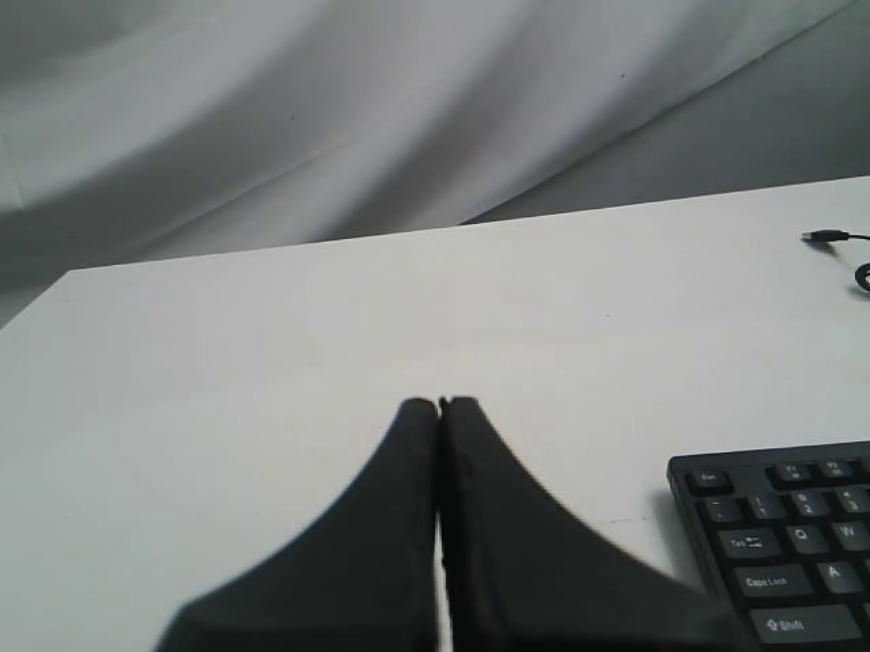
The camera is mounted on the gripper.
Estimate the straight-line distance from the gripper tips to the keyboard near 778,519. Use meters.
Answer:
0.23 m
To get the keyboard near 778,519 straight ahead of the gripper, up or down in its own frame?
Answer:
down
